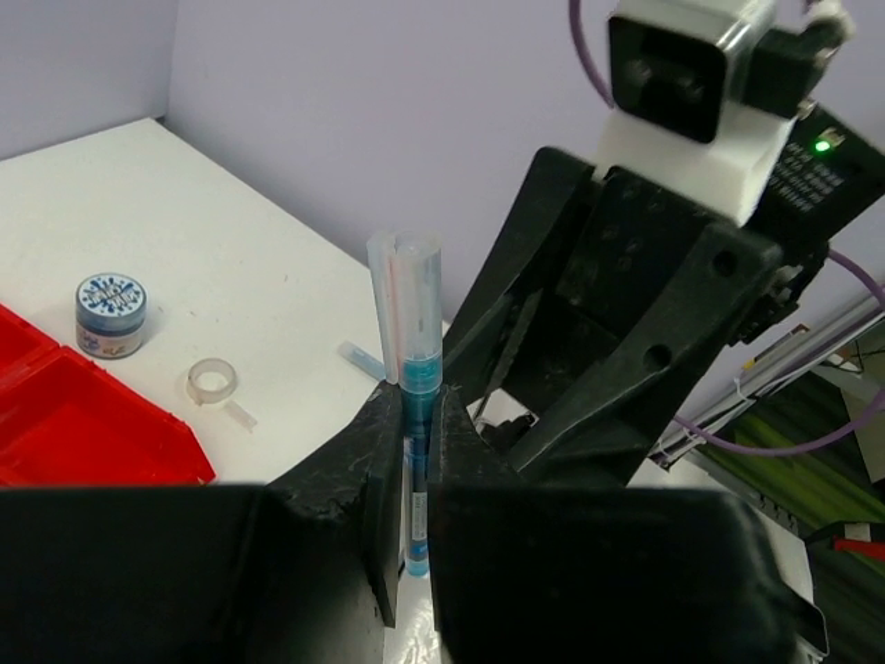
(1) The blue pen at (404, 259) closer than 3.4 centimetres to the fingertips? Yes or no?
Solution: No.
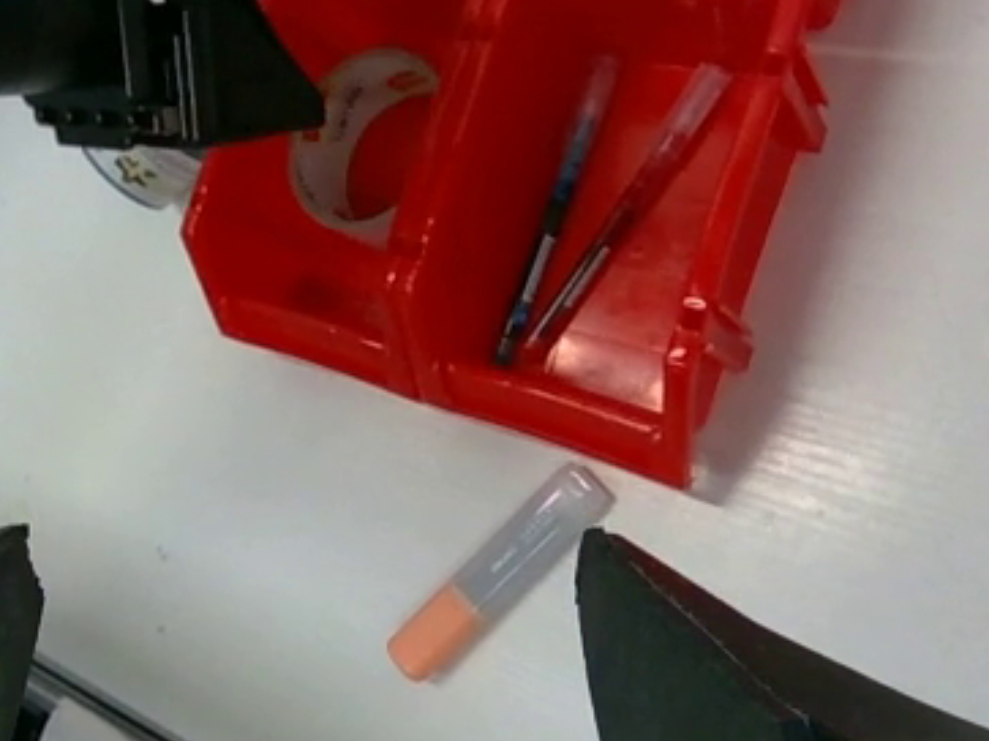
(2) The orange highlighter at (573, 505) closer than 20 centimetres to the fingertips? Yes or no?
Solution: No.
